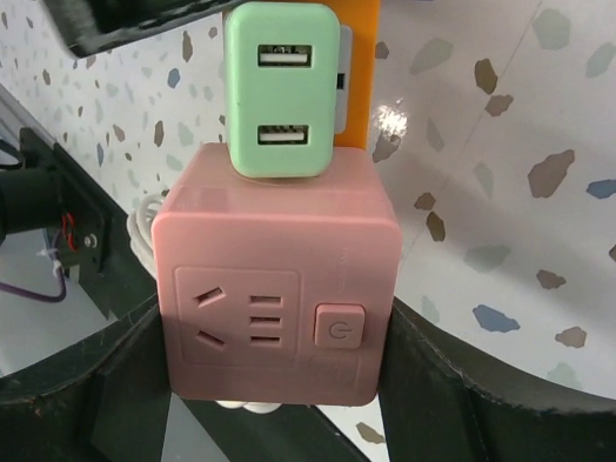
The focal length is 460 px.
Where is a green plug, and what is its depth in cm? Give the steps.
Pixel: (281, 91)
Opposite edges: (288, 2), (288, 176)
Span in the image = 176 - 2 = 174 px
Physical span: about 3.8 cm
Distance = focal length * physical span / span in the image = 460 * 3.8 / 174 = 10.0 cm
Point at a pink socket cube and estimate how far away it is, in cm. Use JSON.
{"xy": [276, 296], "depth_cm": 11.0}
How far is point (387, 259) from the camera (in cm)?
10.5
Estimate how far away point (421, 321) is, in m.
0.112
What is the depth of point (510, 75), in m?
0.178
